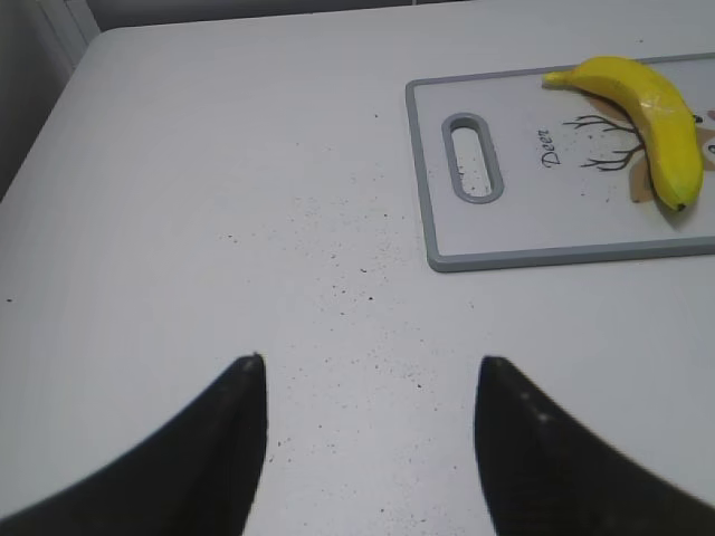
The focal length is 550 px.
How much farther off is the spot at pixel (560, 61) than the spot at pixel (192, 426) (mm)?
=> About 461 millimetres
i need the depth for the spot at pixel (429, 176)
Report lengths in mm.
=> About 462 millimetres
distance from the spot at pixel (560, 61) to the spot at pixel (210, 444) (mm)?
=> About 558 millimetres
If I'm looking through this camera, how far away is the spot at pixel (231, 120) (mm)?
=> About 535 millimetres
